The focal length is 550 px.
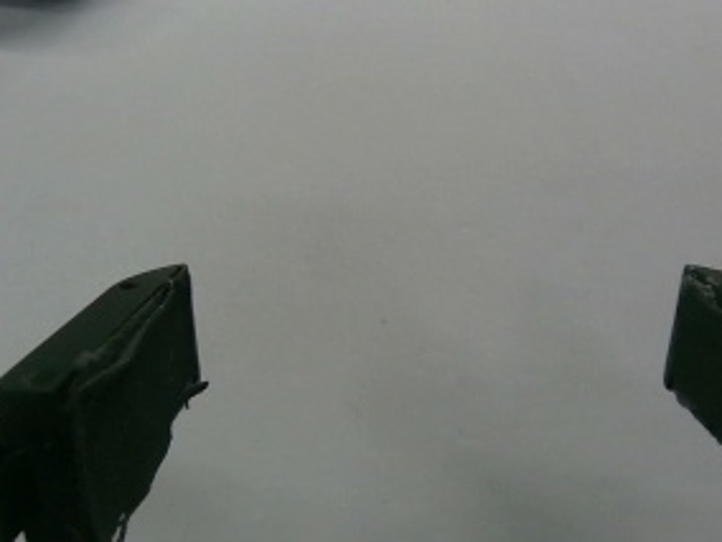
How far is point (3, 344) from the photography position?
163 millimetres

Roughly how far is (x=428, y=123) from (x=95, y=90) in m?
0.138

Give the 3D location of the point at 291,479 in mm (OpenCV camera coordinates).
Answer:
(-17, 52, 139)

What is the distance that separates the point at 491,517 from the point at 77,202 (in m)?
0.166

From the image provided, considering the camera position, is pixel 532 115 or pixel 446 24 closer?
pixel 532 115

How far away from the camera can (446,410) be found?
14.8 centimetres

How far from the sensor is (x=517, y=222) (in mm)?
183

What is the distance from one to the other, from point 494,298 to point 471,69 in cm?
11.3

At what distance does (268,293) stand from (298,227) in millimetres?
27

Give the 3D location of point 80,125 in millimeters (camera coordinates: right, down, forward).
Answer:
(-109, -57, 217)

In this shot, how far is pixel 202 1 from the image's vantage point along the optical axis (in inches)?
10.48

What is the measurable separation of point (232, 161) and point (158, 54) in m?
0.079

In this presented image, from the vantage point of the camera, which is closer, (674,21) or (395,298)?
(395,298)

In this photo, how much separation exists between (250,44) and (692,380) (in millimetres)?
223

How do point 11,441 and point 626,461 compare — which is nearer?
point 11,441

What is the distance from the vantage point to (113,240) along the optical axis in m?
0.184

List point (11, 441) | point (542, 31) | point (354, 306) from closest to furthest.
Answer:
point (11, 441) → point (354, 306) → point (542, 31)

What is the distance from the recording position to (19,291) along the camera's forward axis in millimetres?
173

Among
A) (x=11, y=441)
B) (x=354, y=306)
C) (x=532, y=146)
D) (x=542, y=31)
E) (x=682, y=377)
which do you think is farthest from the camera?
(x=542, y=31)

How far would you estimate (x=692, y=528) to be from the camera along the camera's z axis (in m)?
0.129

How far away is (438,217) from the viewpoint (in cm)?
18.6

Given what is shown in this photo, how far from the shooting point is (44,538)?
6.6 centimetres

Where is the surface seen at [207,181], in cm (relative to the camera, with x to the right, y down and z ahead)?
(-5.4, -3.2, 19.8)
